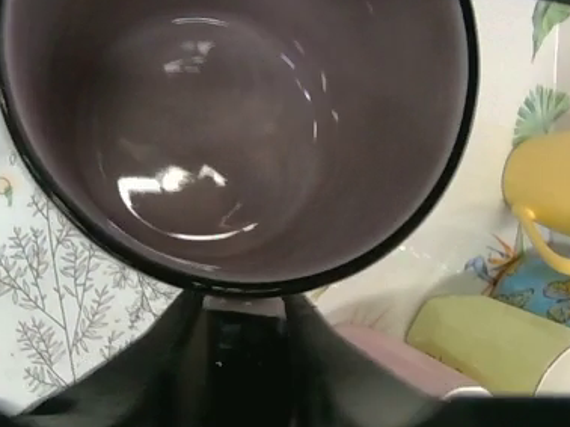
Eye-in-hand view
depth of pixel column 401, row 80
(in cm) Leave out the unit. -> 13.1
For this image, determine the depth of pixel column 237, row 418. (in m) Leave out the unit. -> 0.116
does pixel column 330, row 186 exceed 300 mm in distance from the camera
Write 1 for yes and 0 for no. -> 0
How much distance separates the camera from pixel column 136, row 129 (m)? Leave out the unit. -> 0.149
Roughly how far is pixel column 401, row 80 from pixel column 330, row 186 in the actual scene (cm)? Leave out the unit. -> 3.4
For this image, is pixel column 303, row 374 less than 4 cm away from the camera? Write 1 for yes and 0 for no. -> 0
